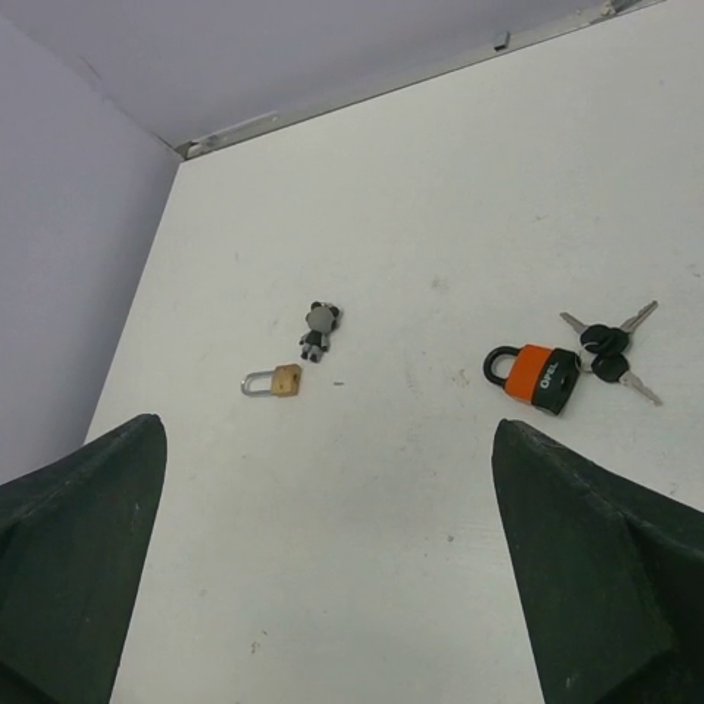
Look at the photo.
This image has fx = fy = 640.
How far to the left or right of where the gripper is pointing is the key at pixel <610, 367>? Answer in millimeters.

193 mm right

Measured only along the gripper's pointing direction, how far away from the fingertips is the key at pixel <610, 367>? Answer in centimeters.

19.5 cm

